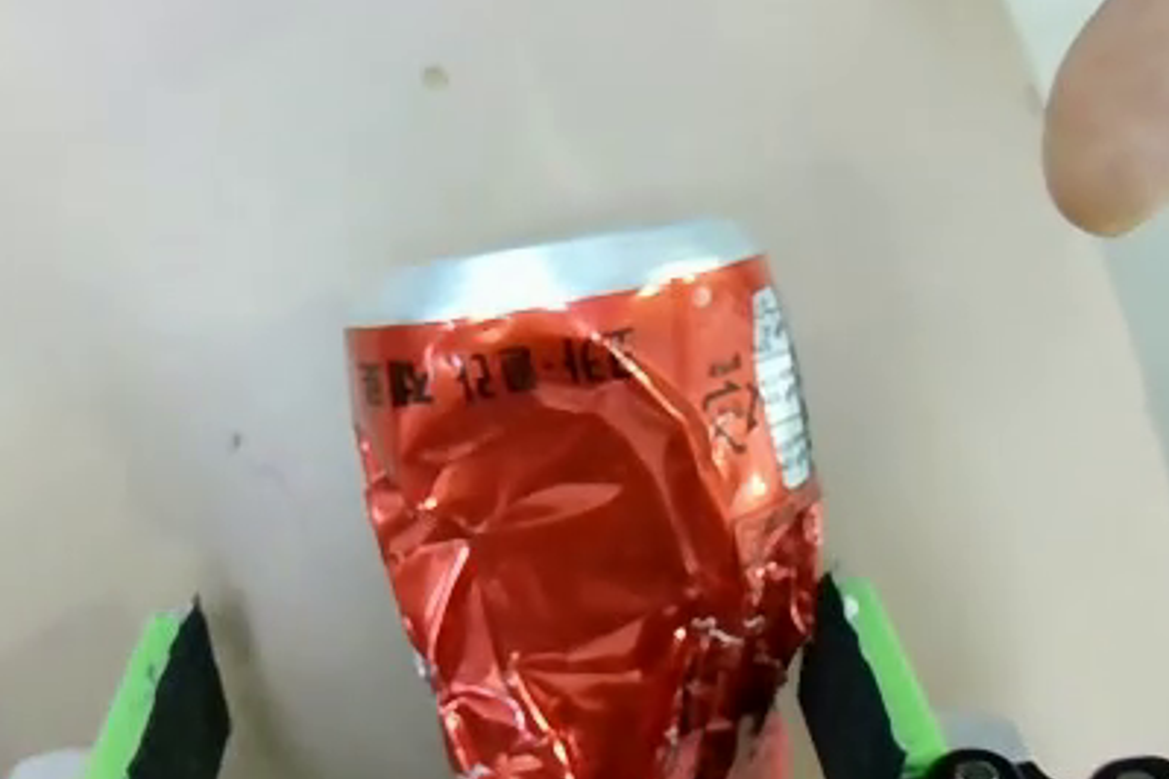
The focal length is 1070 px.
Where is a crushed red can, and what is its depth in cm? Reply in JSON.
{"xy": [587, 554], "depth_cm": 11.3}
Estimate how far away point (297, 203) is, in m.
0.153
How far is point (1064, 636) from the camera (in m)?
0.162
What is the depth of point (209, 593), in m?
0.154
